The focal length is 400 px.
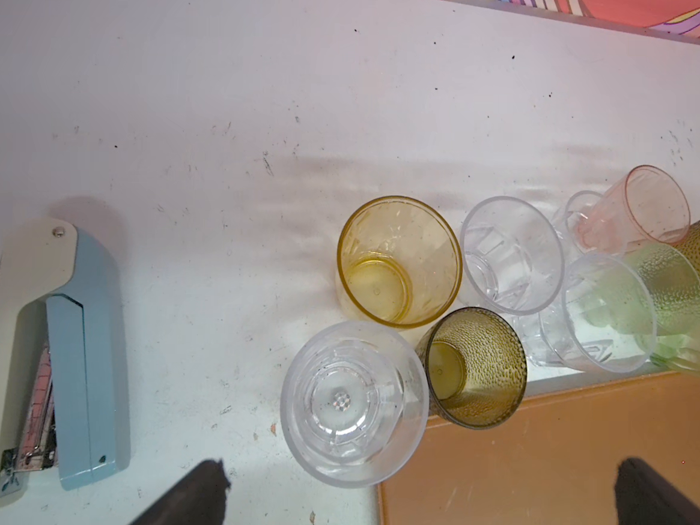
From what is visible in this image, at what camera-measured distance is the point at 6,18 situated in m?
0.366

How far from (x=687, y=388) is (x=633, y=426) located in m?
0.082

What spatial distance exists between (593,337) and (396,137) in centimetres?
25.1

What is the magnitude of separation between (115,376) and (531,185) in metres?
0.378

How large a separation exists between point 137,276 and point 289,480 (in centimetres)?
17.4

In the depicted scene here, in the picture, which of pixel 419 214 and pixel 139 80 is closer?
pixel 419 214

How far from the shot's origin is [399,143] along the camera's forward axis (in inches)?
15.23

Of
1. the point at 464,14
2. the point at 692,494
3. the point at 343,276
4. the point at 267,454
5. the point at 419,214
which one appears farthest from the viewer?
the point at 464,14

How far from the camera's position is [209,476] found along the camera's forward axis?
97mm

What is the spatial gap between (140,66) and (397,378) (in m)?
0.321

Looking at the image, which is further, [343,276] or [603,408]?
[603,408]

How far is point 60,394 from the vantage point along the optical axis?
0.264 metres

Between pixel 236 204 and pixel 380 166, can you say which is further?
pixel 380 166

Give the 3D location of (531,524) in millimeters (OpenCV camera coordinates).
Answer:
(145, 193, 302)

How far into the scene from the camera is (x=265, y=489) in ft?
0.961

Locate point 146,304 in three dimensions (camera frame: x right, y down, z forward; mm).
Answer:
(-140, 28, 318)

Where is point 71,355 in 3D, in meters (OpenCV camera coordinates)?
(-0.159, 0.051, 0.270)

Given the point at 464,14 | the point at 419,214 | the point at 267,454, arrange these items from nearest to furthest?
1. the point at 419,214
2. the point at 267,454
3. the point at 464,14

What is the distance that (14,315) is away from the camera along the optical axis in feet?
0.880

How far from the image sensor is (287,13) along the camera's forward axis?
41.0 centimetres

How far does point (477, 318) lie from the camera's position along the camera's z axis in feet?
0.896

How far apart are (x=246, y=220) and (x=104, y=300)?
0.353ft

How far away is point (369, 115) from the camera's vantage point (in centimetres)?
39.1
